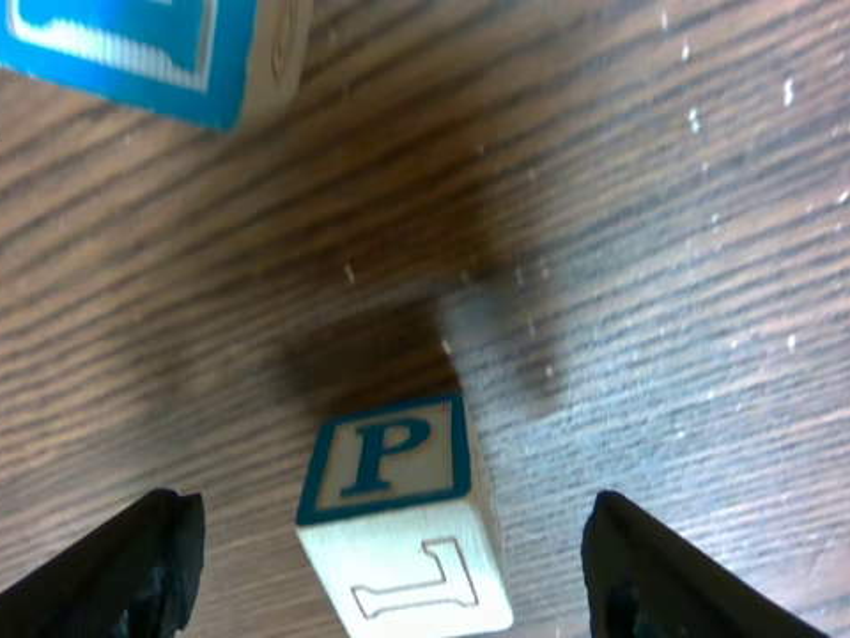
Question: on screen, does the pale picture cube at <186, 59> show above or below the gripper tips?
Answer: Above

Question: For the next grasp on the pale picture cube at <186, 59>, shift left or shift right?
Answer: Left

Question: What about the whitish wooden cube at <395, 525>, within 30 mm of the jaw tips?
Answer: Yes

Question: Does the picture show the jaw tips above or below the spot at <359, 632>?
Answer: Above

